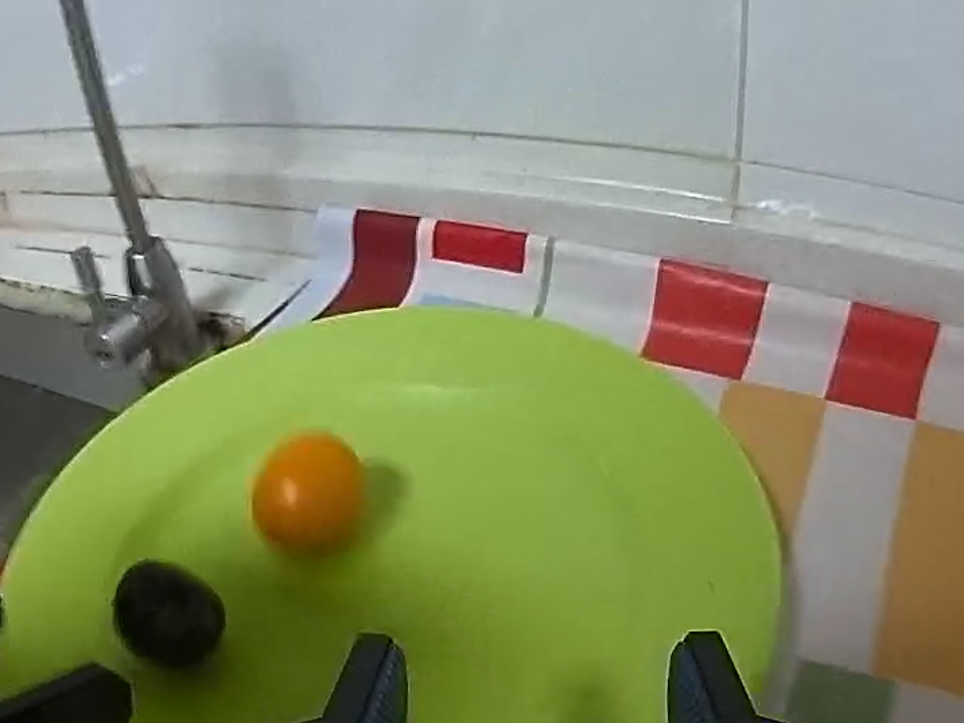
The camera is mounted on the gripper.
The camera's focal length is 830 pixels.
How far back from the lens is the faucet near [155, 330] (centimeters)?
Depth: 31.9 centimeters.
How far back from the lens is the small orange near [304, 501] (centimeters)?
Depth: 22.0 centimeters.
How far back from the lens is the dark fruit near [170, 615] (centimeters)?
Depth: 19.2 centimeters.
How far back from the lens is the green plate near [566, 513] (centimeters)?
Depth: 23.7 centimeters.
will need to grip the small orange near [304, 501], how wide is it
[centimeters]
My estimate is 3.1 centimeters.
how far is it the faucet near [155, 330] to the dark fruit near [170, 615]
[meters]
roughly 0.169 meters
